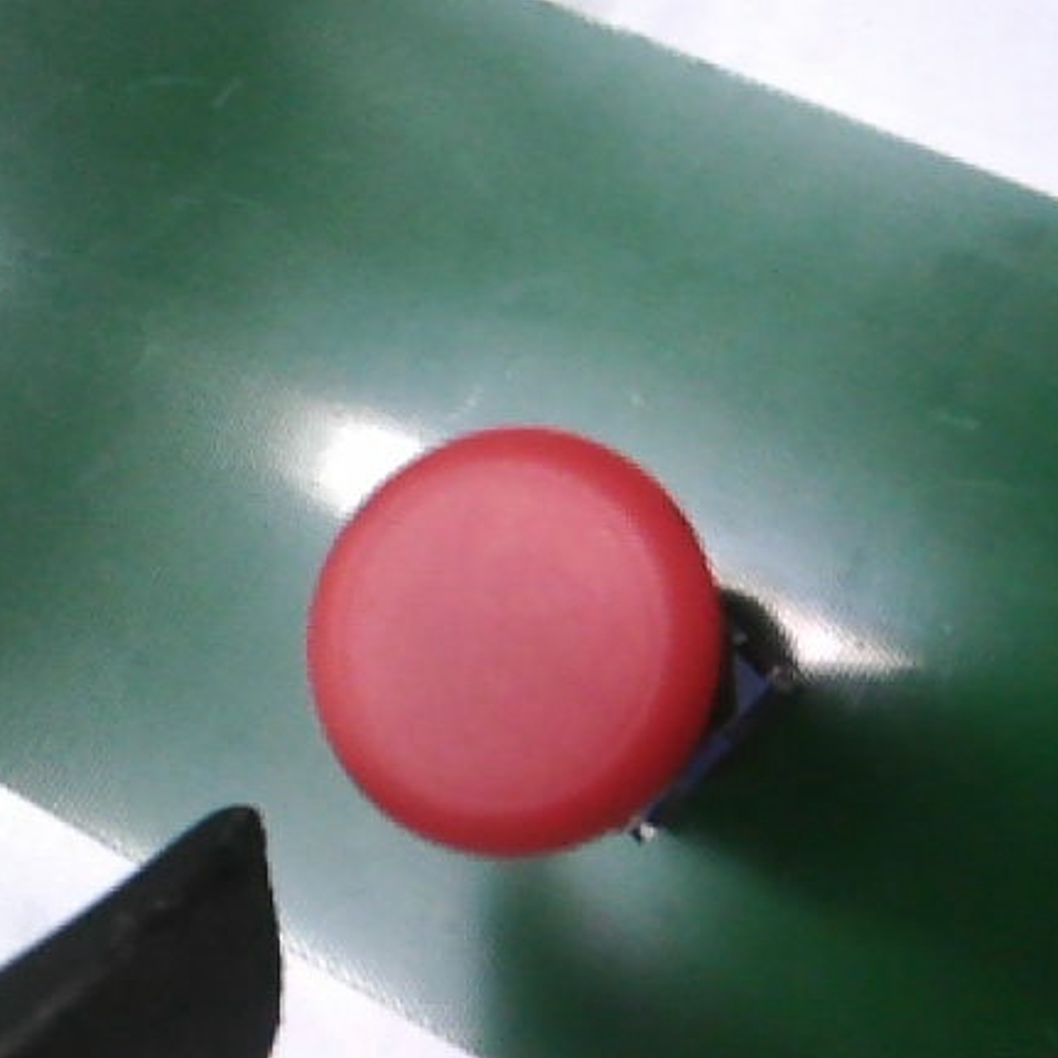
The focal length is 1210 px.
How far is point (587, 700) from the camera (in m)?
0.085
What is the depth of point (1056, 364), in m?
0.176
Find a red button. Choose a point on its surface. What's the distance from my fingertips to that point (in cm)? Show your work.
Where the fingertips would meet: at (703, 890), depth ≈ 11.7 cm
Red button: at (519, 622), depth ≈ 8.7 cm
Forward = object depth − fingertip depth = 8.7 − 11.7 = -3.0 cm
Right of the fingertips ≈ -1.4 cm
Down from the fingertips ≈ -2.7 cm
Total distance = √(forward² + right² + down²) = √((-3.0)² + (-1.4)² + (-2.7)²) = 4.3 cm
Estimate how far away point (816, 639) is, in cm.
17.6
